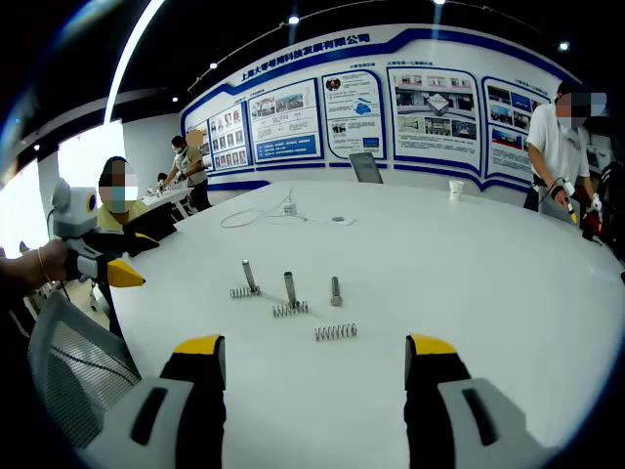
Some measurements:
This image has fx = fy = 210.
the wall panels at (430, 103) depth from viewpoint: 1.46m
nearer to lens (the spot at pixel (243, 149) / the spot at pixel (297, 94)): the spot at pixel (297, 94)
lens-to-spot at pixel (467, 249) distance: 0.39m
the spot at pixel (360, 180) depth from viewpoint: 1.33m
the spot at pixel (297, 175) depth from viewpoint: 2.68m
farthest of the spot at pixel (199, 163) and the spot at pixel (171, 276): the spot at pixel (199, 163)
line length the spot at pixel (467, 249) to the wall panels at (430, 103): 1.93m
